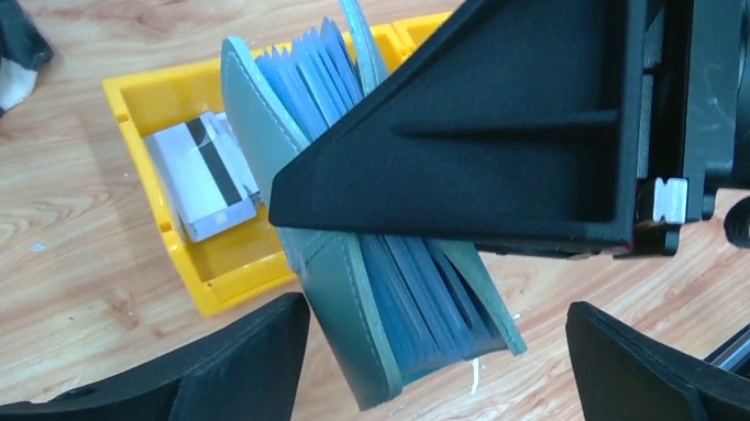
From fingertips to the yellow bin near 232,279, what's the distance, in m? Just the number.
0.249
